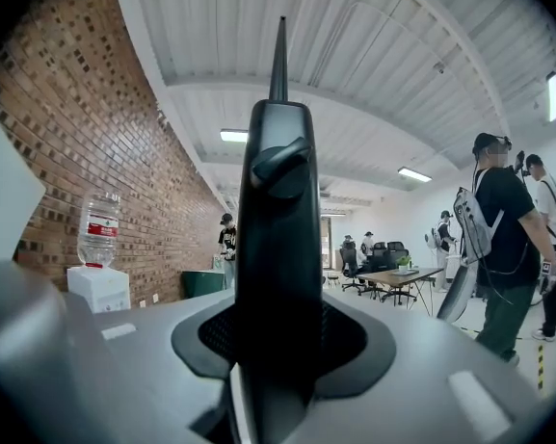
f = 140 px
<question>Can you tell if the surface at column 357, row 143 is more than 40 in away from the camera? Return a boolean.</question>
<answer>true</answer>
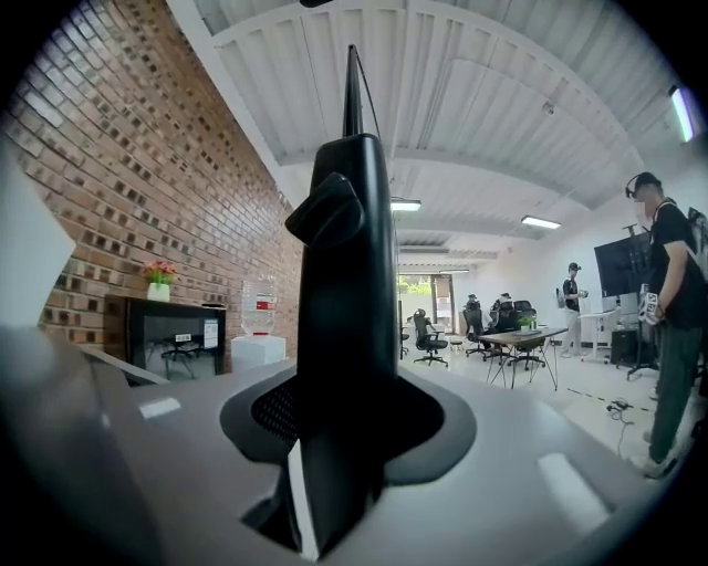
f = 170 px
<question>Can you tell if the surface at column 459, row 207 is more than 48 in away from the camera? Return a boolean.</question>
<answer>true</answer>
